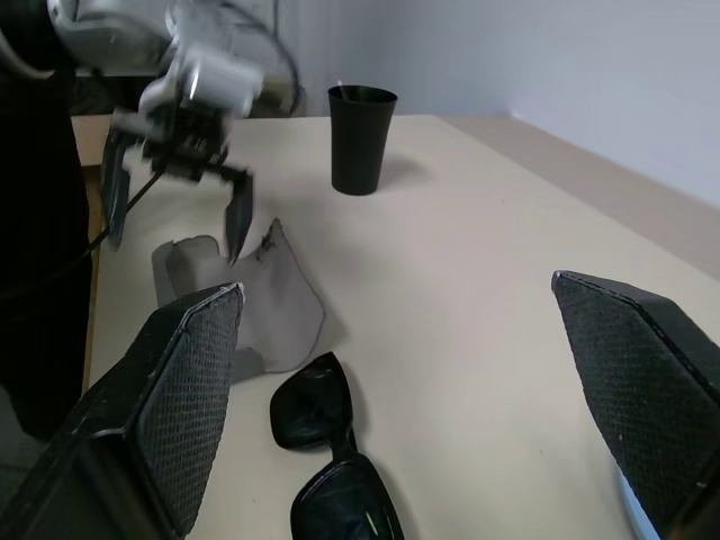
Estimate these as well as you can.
the sunglasses range from camera = 26.8 cm
point x=680, y=374 to point x=350, y=359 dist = 27.5 cm
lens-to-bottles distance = not visible
greater camera distance (point x=279, y=255, point x=665, y=501) = point x=279, y=255
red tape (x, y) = not in the image
